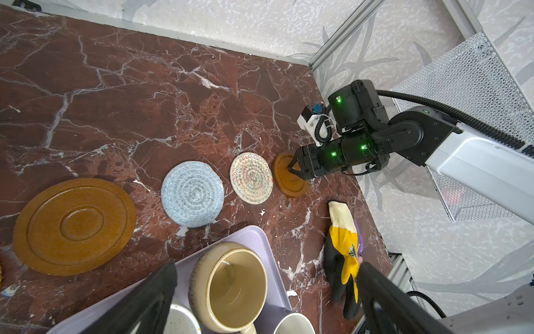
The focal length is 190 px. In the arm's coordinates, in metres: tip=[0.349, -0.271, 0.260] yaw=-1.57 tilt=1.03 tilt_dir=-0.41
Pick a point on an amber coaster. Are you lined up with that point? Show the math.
Amber coaster: at (75, 225)
Spot straight below the gripper: (172, 266)
Error right in the picture ~ -0.122 m
Error up in the picture ~ 0.045 m
Picture right, in the arm's axes = (cos(yaw), sin(yaw)) = (cos(-1.57), sin(-1.57)) = (0.001, -1.000)
Picture up, in the arm's axes = (-sin(yaw), cos(yaw)) = (1.000, 0.001)
Move = error right * picture right + error up * picture up = -0.122 * (0.001, -1.000) + 0.045 * (1.000, 0.001) = (0.045, 0.122) m
Target = tip + move = (0.349, -0.271) + (0.045, 0.122) = (0.394, -0.149) m
Distance to move = sqrt(0.045**2 + 0.122**2) = 0.130 m
Lined up (within 0.02 m)? 0.130 >= 0.02, so no
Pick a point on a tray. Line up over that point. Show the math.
Tray: at (251, 237)
Spot straight below the gripper: (172, 266)
Error right in the picture ~ 0.129 m
Error up in the picture ~ 0.044 m
Picture right, in the arm's axes = (cos(yaw), sin(yaw)) = (cos(-1.57), sin(-1.57)) = (0.001, -1.000)
Picture up, in the arm's axes = (-sin(yaw), cos(yaw)) = (1.000, 0.001)
Move = error right * picture right + error up * picture up = 0.129 * (0.001, -1.000) + 0.044 * (1.000, 0.001) = (0.044, -0.129) m
Target = tip + move = (0.349, -0.271) + (0.044, -0.129) = (0.393, -0.400) m
Distance to move = sqrt(0.044**2 + (-0.129)**2) = 0.136 m
Lined up to begin with (within 0.02 m)? 0.136 >= 0.02, so no
